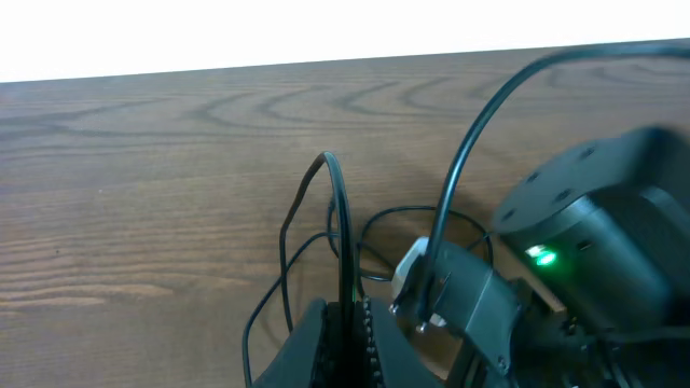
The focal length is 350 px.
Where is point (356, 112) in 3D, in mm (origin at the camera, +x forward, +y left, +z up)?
(488, -12, 114)

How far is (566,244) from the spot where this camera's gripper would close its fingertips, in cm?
8.6

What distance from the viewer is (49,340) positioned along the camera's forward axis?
310 mm

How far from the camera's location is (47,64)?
0.487 meters

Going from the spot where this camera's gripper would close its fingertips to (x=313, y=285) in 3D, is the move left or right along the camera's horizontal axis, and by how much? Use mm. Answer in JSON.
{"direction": "left", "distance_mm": 33}

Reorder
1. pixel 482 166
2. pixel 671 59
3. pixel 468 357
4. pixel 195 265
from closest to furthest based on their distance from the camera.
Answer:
pixel 468 357 → pixel 195 265 → pixel 482 166 → pixel 671 59

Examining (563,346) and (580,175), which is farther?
(563,346)

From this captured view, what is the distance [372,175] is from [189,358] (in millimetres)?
268

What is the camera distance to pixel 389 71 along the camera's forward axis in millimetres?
542

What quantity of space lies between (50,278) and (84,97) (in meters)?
0.273

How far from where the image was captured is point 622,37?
609 mm

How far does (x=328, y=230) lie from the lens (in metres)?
0.383

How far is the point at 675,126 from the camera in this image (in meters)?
0.498

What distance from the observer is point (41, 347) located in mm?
306

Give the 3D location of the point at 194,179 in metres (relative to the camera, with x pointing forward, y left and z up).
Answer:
(0.415, 0.182, 0.018)

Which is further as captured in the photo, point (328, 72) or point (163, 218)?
point (328, 72)

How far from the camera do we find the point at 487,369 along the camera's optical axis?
19.0 centimetres

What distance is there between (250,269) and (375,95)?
0.997 ft

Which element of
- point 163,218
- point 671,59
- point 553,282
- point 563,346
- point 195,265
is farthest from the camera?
point 671,59

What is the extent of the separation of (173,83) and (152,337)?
35.9 centimetres

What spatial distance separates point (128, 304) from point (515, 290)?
1.103ft

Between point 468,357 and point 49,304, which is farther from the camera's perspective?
point 49,304

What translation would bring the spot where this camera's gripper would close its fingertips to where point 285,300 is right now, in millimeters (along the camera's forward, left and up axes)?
(242, 59, -68)

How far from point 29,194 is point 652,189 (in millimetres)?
540

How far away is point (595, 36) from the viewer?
0.597 metres

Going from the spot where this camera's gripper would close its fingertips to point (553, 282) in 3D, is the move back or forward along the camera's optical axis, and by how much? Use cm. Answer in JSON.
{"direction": "forward", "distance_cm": 3.9}

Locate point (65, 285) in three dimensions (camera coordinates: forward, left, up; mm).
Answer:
(338, 275, -88)
